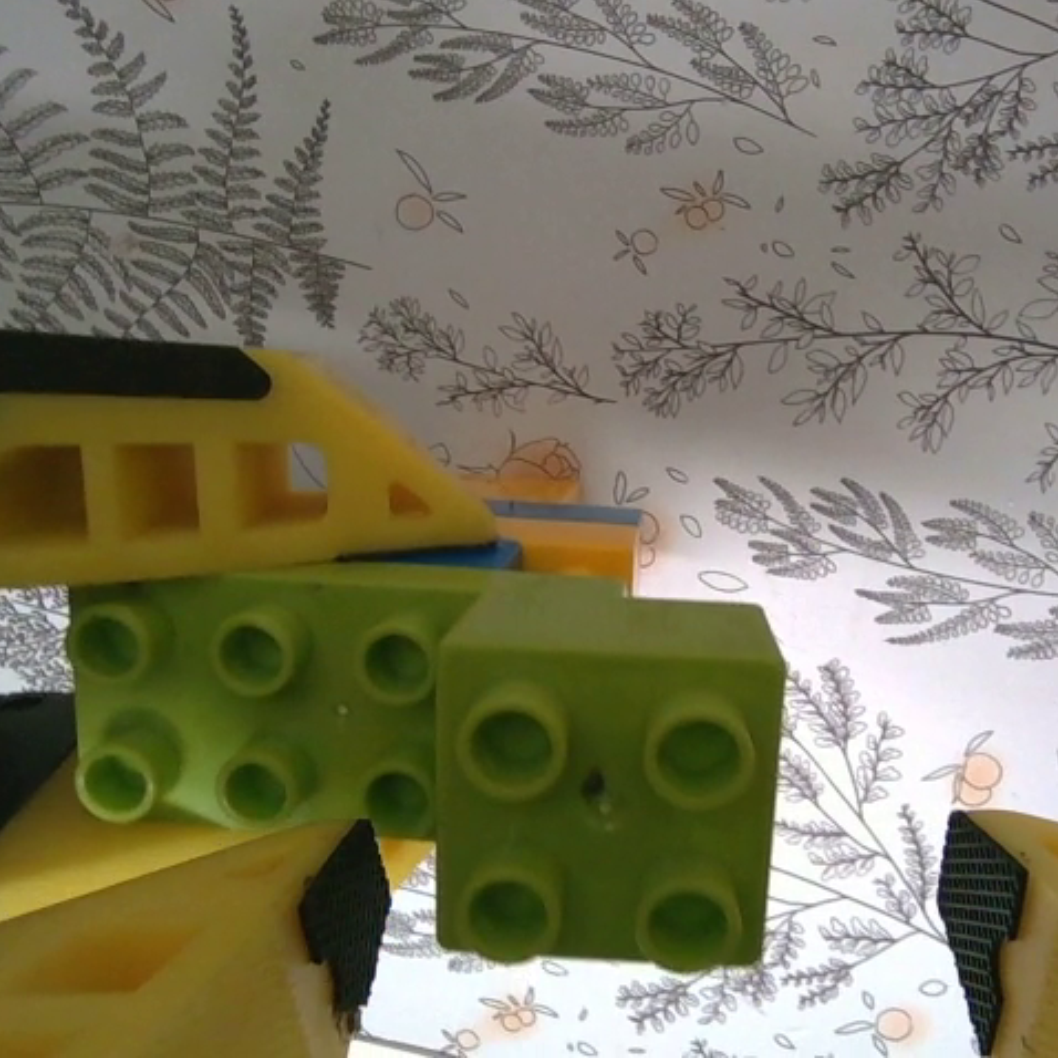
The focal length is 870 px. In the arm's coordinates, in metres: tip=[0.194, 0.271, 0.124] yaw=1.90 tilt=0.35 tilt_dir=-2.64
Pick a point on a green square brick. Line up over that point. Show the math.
Green square brick: pixel (607, 771)
Going straight down, the gripper lands at: (663, 855)
Gap right in the image ≈ -0.004 m
Gap up in the image ≈ 0.015 m
Image right, in the arm's axes = (cos(yaw), sin(yaw)) = (cos(1.90), sin(1.90)) = (-0.323, 0.946)
Image up, in the arm's axes = (-sin(yaw), cos(yaw)) = (-0.946, -0.323)
Move = gap right × image right + gap up × image up = -0.004 × (-0.323, 0.946) + 0.015 × (-0.946, -0.323) = (-0.013, -0.009) m
New position = tip + move = (0.194, 0.271) + (-0.013, -0.009) = (0.181, 0.262) m
Distance to move = √((-0.013)² + (-0.009)²) = 0.016 m
Lined up to begin with (within 0.02 m)? 0.016 < 0.02, so yes
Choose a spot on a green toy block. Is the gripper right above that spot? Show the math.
Green toy block: pixel (249, 693)
Going straight down, the gripper lands at: (663, 855)
Gap right in the image ≈ -0.046 m
Gap up in the image ≈ 0.018 m
Image right, in the arm's axes = (cos(yaw), sin(yaw)) = (cos(1.90), sin(1.90)) = (-0.323, 0.946)
Image up, in the arm's axes = (-sin(yaw), cos(yaw)) = (-0.946, -0.323)
Move = gap right × image right + gap up × image up = -0.046 × (-0.323, 0.946) + 0.018 × (-0.946, -0.323) = (-0.002, -0.049) m
New position = tip + move = (0.194, 0.271) + (-0.002, -0.049) = (0.192, 0.222) m
Distance to move = √((-0.002)² + (-0.049)²) = 0.049 m
Lined up (within 0.02 m)? 0.049 ≥ 0.02, so no
